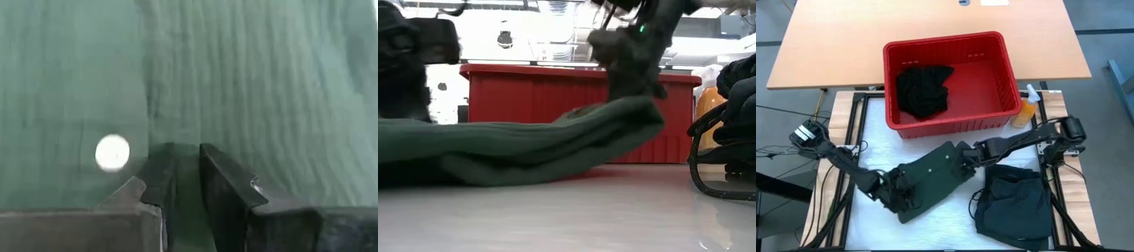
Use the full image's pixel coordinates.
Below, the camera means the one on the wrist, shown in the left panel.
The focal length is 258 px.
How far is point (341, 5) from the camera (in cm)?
13.3
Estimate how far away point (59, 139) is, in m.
0.115
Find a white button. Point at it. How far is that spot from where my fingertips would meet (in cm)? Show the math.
Where the fingertips would meet: at (187, 156), depth ≈ 11.0 cm
White button: at (112, 152), depth ≈ 11.2 cm
Forward = object depth − fingertip depth = 11.2 − 11.0 = 0.2 cm
Right of the fingertips ≈ -3.2 cm
Down from the fingertips ≈ -0.1 cm
Distance = √(forward² + right² + down²) = √(0.2² + (-3.2)² + (-0.1)²) = 3.2 cm
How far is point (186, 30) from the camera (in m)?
0.127
